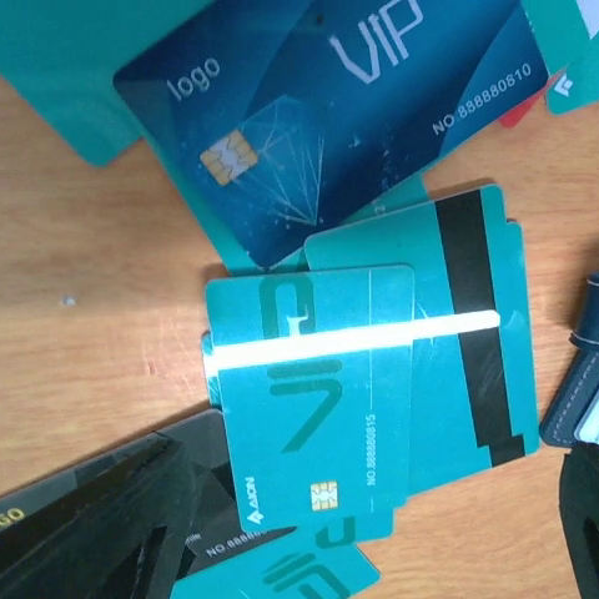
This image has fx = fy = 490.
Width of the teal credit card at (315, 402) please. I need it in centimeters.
5.4 centimeters.
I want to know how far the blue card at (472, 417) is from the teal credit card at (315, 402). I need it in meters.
0.051 meters.
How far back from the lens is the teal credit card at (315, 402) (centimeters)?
14.2 centimeters.
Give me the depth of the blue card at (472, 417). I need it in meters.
0.156 meters.
